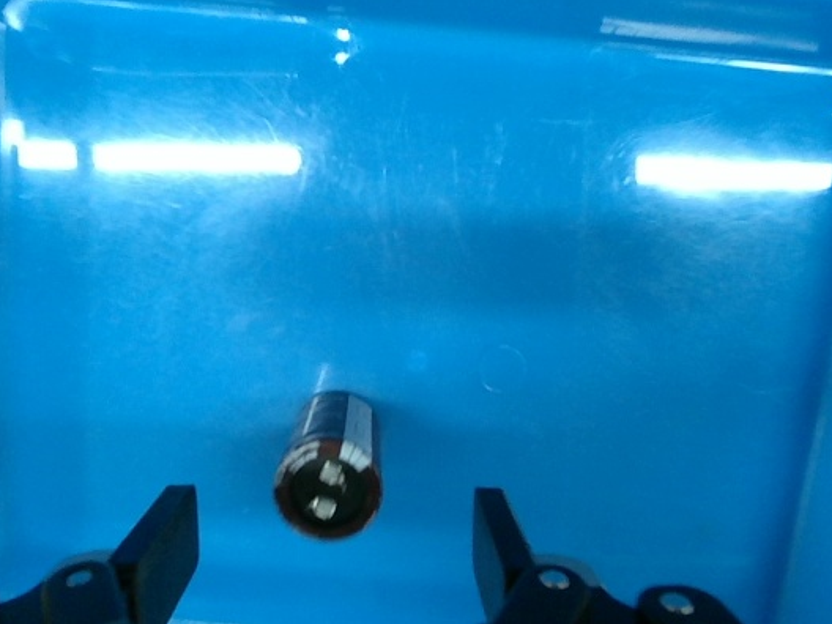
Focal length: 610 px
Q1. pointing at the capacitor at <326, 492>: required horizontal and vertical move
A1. You point straight at the capacitor at <326, 492> after moving 0.2 cm left and 1.2 cm up.

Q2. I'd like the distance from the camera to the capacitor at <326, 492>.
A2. The capacitor at <326, 492> has a depth from the camera of 16.3 cm.

